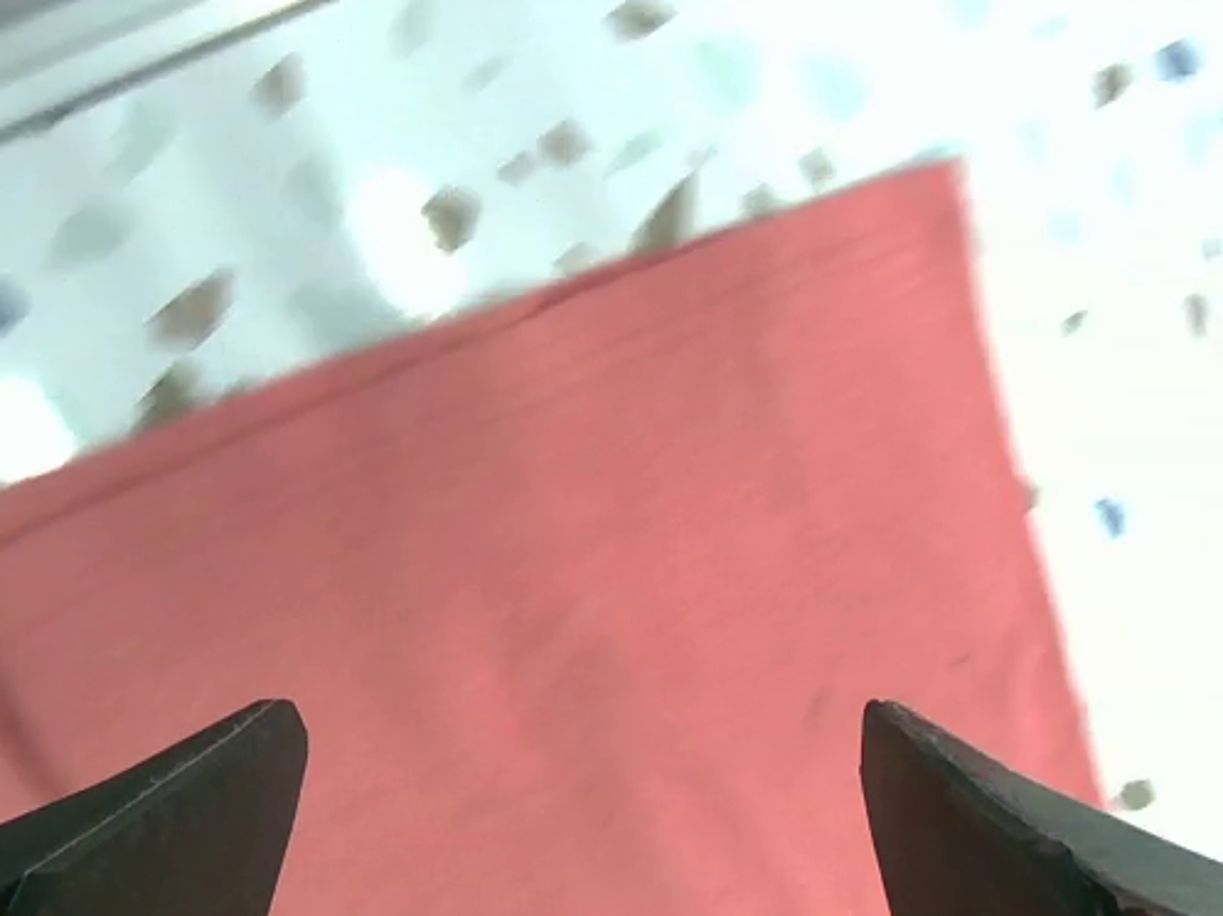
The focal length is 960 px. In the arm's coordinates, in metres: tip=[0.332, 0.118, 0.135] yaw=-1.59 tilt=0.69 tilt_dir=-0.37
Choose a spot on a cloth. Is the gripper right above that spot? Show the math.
Cloth: at (579, 560)
Spot straight below the gripper: (471, 564)
Error right in the picture ≈ 0.030 m
Error up in the picture ≈ 0.000 m
Picture right, in the arm's axes = (cos(yaw), sin(yaw)) = (cos(-1.59), sin(-1.59)) = (-0.019, -1.000)
Picture up, in the arm's axes = (-sin(yaw), cos(yaw)) = (1.000, -0.019)
Move = error right · picture right + error up · picture up = 0.030 · (-0.019, -1.000) + 0.000 · (1.000, -0.019) = (-0.001, -0.030) m
Goal = tip + move = (0.332, 0.118) + (-0.001, -0.030) = (0.331, 0.088) m
Length of the move = √((-0.001)² + (-0.030)²) = 0.030 m
Lined up (within 0.02 m)? 0.030 ≥ 0.02, so no
